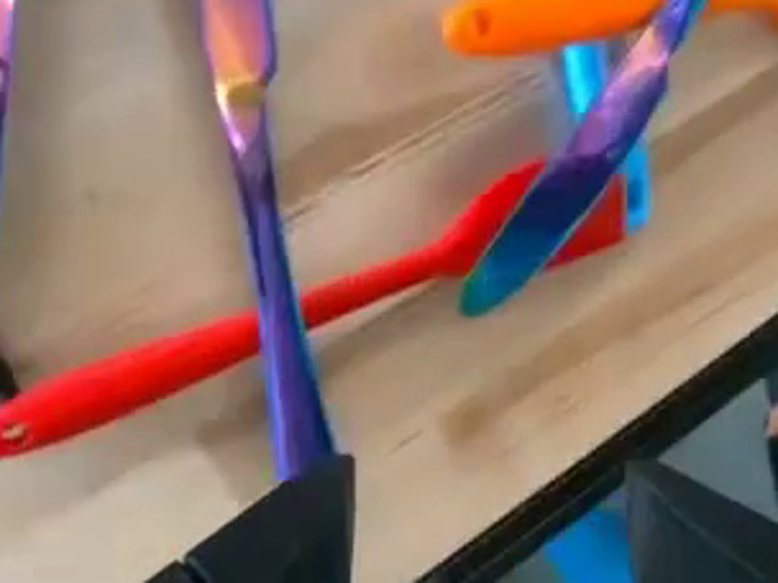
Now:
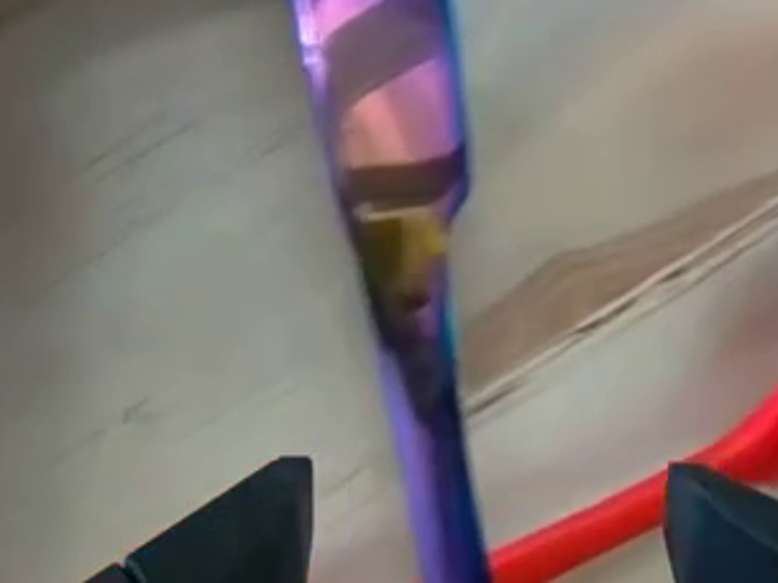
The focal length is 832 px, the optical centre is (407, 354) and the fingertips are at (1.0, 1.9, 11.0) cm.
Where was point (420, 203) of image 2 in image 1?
[249, 73]
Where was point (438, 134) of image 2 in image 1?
[259, 37]
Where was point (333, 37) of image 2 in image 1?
out of view
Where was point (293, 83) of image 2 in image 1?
[181, 14]
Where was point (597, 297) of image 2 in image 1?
[360, 153]
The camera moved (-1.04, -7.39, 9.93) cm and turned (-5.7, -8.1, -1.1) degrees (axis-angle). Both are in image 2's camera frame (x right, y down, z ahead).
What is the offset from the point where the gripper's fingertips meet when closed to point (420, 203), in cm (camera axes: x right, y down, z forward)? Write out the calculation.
Same point in image 1: (249, 73)
Lens distortion: small
Without the rotation = (249, 73) rotated by (5.7, 8.1, 1.1) degrees = (371, -19)
Disparity in y = -19 − 203 = -222 px
Pixels from centre = -19 − 354 = -373 px
Depth = (focal length × move down − pixels from centre × move ahead) / disparity = (832 × (-7.39) − (-373) × 9.93) / (-222) = (-6148.48 − (-3703.89)) / (-222) = -2444.59 / (-222) = 11.0 cm
Right of the camera = (x − centre x) × depth / focal length = (420 − 407) × 11.0 / 832 = 0.2 cm
Down from the camera = (y − centre y) × depth / focal length = (203 − 354) × 11.0 / 832 = -2.0 cm
From the fingertips = (right, down, depth) − fingertips = (0.2, -2.0, 11.0) − (1.0, 1.9, 11.0) = (-0.8, -3.9, 0.0) cm
Is that point where the fingertips would close? no
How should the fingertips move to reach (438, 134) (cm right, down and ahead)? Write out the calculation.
Same point in image 1: (259, 37)
Lens distortion: small
Without the rotation = (259, 37) rotated by (5.7, 8.1, 1.1) degrees = (381, -58)
Disparity in y = -58 − 134 = -192 px
Pixels from centre = -58 − 354 = -412 px
Depth = (focal length × move down − pixels from centre × move ahead) / disparity = (832 × (-7.39) − (-412) × 9.93) / (-192) = (-6148.48 − (-4091.16)) / (-192) = -2057.32 / (-192) = 10.7 cm
Right of the camera = (x − centre x) × depth / focal length = (438 − 407) × 10.7 / 832 = 0.4 cm
Down from the camera = (y − centre y) × depth / focal length = (134 − 354) × 10.7 / 832 = -2.8 cm
From the fingertips = (right, down, depth) − fingertips = (0.4, -2.8, 10.7) − (1.0, 1.9, 11.0) = (-0.6, -4.7, -0.3) cm
Is that point where the fingertips would close? no
